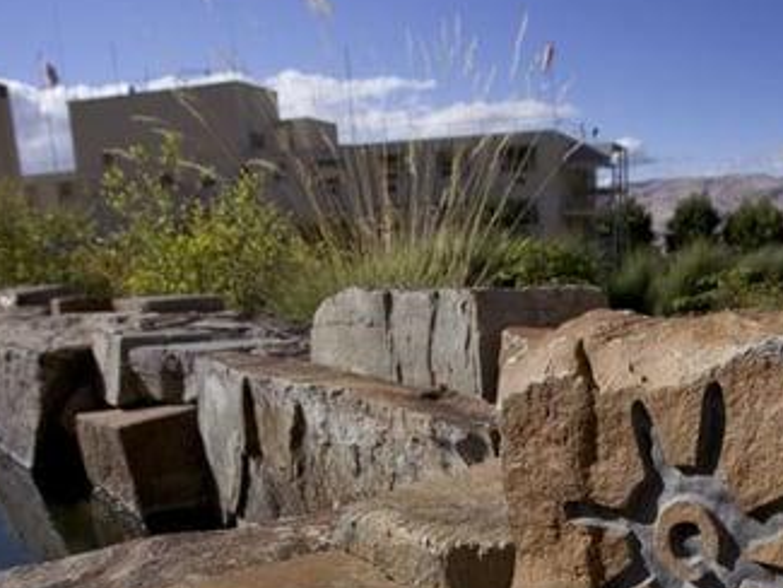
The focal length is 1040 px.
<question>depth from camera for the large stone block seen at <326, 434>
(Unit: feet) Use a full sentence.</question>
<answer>In this image, the depth of the large stone block seen at <326, 434> is roughly 11.5 feet.</answer>
